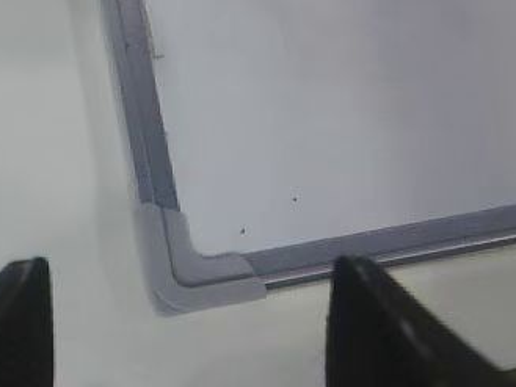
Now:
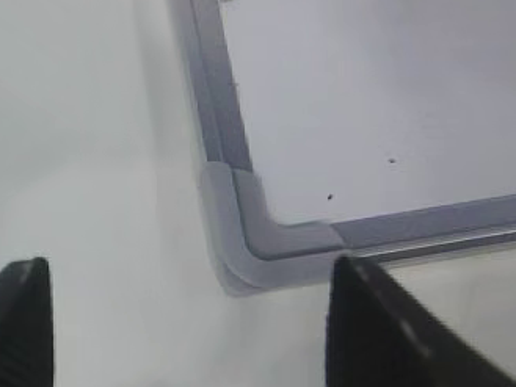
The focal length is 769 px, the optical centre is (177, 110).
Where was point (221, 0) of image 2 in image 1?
[154, 57]
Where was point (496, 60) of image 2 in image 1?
[386, 111]
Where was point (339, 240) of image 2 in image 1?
[250, 269]
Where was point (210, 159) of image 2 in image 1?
[143, 200]
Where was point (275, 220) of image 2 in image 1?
[197, 252]
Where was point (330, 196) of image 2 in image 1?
[243, 230]
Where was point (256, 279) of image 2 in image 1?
[180, 303]
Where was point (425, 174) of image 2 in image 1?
[324, 211]
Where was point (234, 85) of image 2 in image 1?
[164, 133]
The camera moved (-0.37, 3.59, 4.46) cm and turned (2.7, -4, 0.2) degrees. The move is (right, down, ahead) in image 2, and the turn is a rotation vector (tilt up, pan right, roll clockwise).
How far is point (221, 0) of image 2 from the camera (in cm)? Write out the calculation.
Same point in image 1: (154, 57)
Lens distortion: small
Corrected for the turn = (154, 57) rotated by (-2.7, 4, -0.2) degrees = (208, 93)
Shift in y = 93 - 0 = 93 px
Pixels from centre = 93 - 110 = -17 px
Depth = (focal length × move down - pixels from centre × move ahead) / shift = (769 × 3.59 - (-17) × 4.46) / 93 = (2760.71 - (-75.82)) / 93 = 2836.53 / 93 = 30.5 cm
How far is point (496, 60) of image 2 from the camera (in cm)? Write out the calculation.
Same point in image 1: (386, 111)
Lens distortion: small
Corrected for the turn = (386, 111) rotated by (-2.7, 4, -0.2) degrees = (445, 147)
Shift in y = 147 - 60 = 87 px
Pixels from centre = 147 - 110 = 37 px
Depth = (focal length × move down - pixels from centre × move ahead) / shift = (769 × 3.59 - 37 × 4.46) / 87 = (2760.71 - 165.02) / 87 = 2595.69 / 87 = 29.8 cm
